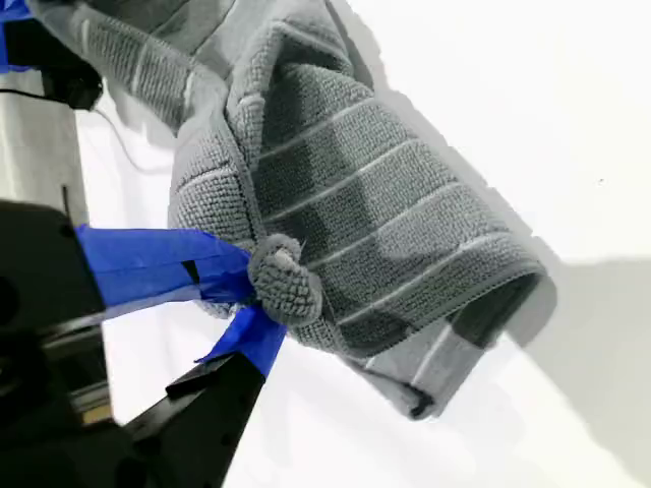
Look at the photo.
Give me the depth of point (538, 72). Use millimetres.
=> 166 mm
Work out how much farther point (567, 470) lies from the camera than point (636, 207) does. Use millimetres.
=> 36 mm
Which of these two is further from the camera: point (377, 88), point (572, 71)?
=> point (377, 88)
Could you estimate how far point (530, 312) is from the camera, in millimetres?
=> 186 mm
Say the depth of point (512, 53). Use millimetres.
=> 172 mm
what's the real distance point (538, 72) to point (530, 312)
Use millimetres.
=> 92 mm
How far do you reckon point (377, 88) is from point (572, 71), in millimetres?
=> 91 mm
